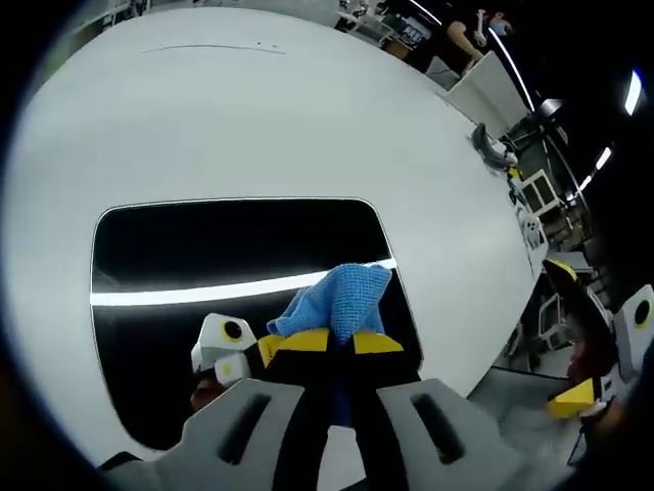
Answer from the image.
What's the camera's distance to the spot at <232, 338> in cm? Tell me briefly. -> The depth at the spot at <232, 338> is 10.7 cm.
How much more distant than the spot at <174, 298> is the spot at <212, 128> in cm? Use a full sentence. -> Depth-wise, the spot at <212, 128> exceeds the spot at <174, 298> by 6.0 cm.
How far from the camera would you say the spot at <192, 392> is in cm? Use a full sentence. -> Along the camera's viewing axis, the spot at <192, 392> is 8.1 cm out.
Can you estimate how far the spot at <253, 126> is from the spot at <340, 297> in cm? Reply in plain English. -> Straight-line distance, the spot at <340, 297> to the spot at <253, 126>: 17.8 cm.
Now determine: the spot at <253, 126> or the spot at <340, 297>, which is farther from the camera? Use a full sentence. -> Of the two, the spot at <253, 126> and the spot at <340, 297>, the farther is the spot at <253, 126>.
